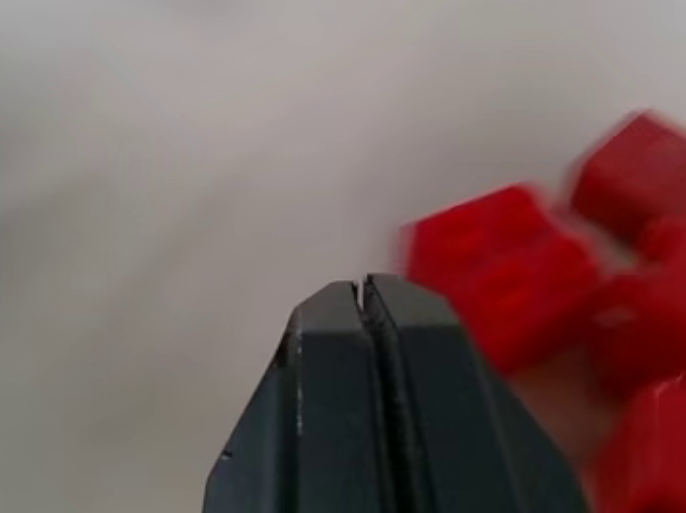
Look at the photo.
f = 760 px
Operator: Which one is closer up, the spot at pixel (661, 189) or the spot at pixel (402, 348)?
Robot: spot at pixel (402, 348)
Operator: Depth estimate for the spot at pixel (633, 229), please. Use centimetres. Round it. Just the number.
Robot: 18
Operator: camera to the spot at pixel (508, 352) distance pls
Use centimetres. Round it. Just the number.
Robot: 15
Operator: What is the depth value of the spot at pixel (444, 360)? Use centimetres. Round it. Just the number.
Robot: 7
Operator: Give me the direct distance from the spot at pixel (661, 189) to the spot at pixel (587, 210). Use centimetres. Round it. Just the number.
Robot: 2
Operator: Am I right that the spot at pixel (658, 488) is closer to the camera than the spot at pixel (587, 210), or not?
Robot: Yes
